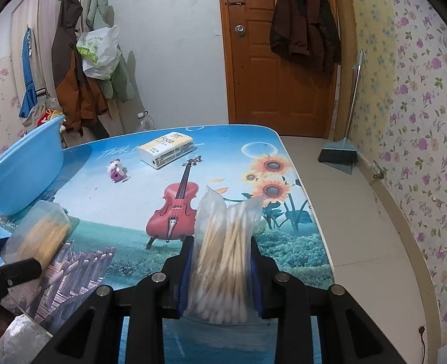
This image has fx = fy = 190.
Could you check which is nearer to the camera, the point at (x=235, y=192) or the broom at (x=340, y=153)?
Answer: The point at (x=235, y=192).
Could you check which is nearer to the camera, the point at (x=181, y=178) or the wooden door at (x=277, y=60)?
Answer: The point at (x=181, y=178).
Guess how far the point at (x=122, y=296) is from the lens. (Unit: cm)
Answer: 5.9 cm.
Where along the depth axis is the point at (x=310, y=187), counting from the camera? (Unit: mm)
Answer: 1016 mm.
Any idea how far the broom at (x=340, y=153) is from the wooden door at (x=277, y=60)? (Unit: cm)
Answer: 81.1 cm.
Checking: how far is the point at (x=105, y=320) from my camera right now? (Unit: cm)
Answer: 4.1 cm.
